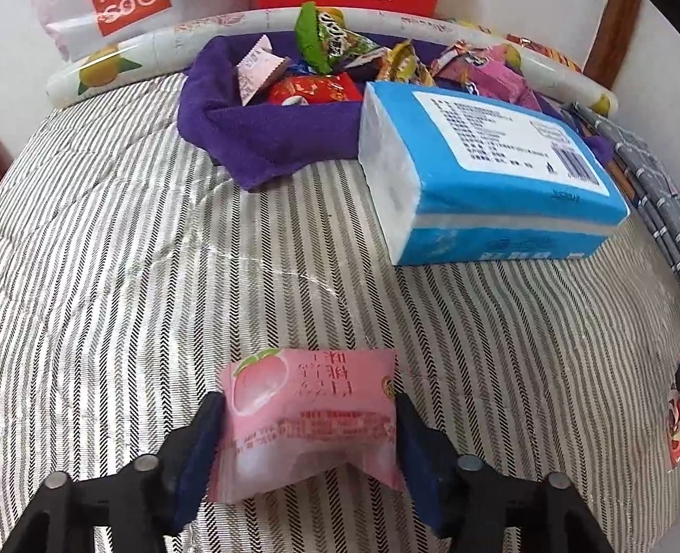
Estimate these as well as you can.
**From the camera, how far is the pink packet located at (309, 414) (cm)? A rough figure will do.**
I'd say 8 centimetres.

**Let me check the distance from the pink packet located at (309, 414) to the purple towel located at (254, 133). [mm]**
Close to 144 millimetres.

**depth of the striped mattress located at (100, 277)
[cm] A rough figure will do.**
Maybe 14 centimetres.

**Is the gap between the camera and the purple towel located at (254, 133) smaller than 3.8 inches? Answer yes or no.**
No

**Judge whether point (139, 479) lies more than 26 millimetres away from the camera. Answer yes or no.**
Yes

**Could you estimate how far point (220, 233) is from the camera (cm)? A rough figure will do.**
Roughly 16 centimetres.

